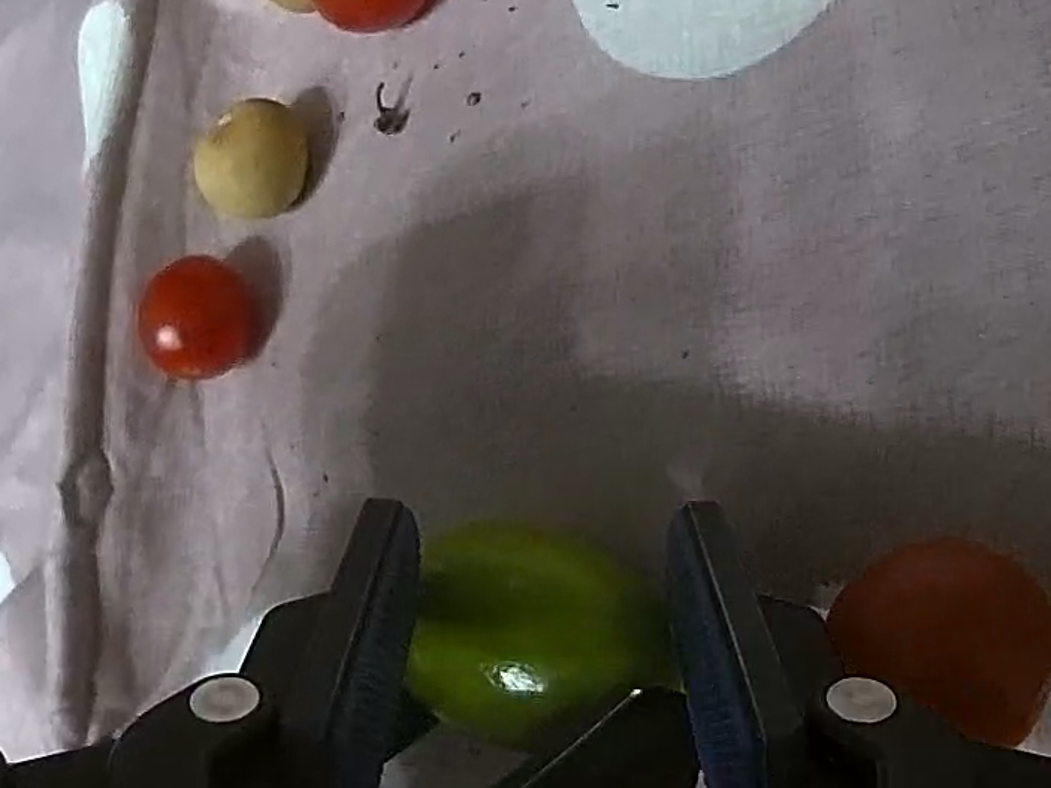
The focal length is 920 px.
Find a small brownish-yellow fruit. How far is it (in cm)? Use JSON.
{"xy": [251, 160], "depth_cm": 18.9}
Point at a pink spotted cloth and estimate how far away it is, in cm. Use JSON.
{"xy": [1006, 59], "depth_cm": 11.6}
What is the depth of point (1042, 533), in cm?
10.1
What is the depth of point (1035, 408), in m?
0.10
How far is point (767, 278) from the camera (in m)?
0.13
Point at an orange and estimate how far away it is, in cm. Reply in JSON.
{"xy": [957, 625], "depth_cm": 9.0}
